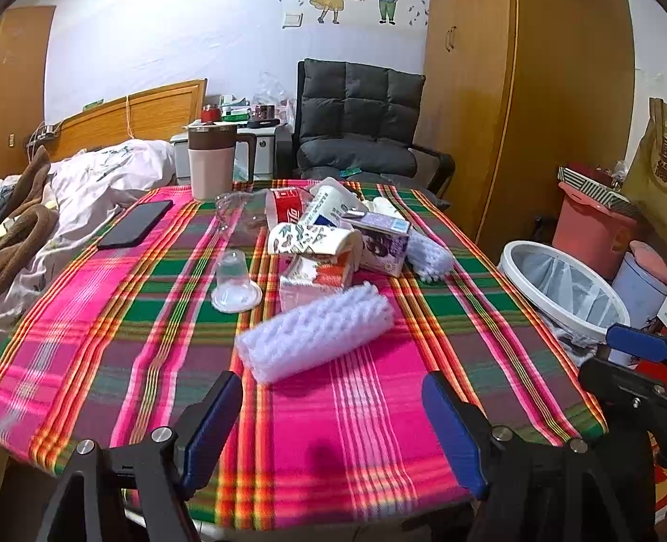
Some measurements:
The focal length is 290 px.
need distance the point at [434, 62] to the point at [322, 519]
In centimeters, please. 141.0cm
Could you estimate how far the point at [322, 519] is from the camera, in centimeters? 10.2cm
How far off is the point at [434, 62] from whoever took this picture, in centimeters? 96.6cm
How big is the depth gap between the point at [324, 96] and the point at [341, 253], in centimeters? 57.7cm
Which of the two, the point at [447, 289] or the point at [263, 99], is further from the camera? the point at [263, 99]
